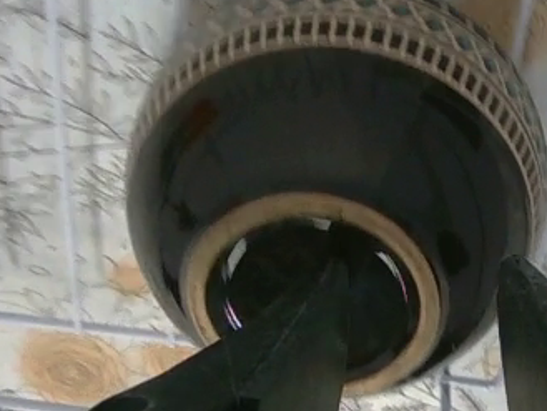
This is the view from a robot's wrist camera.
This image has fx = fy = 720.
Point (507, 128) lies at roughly 155 millimetres from the camera.
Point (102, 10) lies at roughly 222 millimetres from the camera.
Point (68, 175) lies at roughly 253 millimetres from the camera.
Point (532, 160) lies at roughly 166 millimetres from the camera.
